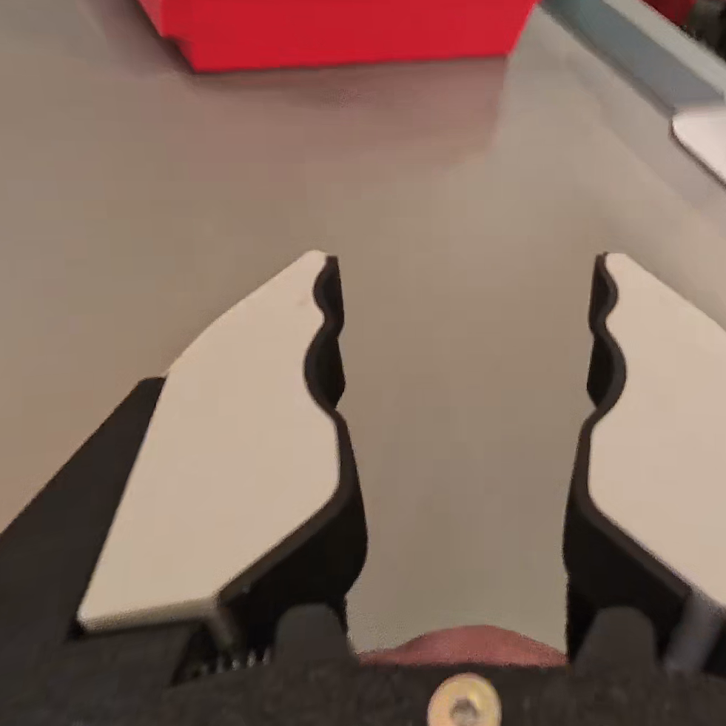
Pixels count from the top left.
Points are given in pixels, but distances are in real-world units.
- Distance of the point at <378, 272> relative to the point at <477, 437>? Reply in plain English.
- approx 4.0 inches
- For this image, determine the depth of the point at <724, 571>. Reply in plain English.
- The point at <724, 571> sits about 2.4 inches away.
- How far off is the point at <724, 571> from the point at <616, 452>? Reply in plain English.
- 0.7 inches
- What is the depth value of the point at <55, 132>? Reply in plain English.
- 13.1 inches.
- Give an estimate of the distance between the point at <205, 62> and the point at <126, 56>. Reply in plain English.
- That's roughly 1.8 inches.
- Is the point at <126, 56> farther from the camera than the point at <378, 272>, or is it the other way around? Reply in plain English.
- The point at <126, 56>, it's more distant.
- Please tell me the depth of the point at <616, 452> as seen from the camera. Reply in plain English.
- Depth: 2.9 inches.
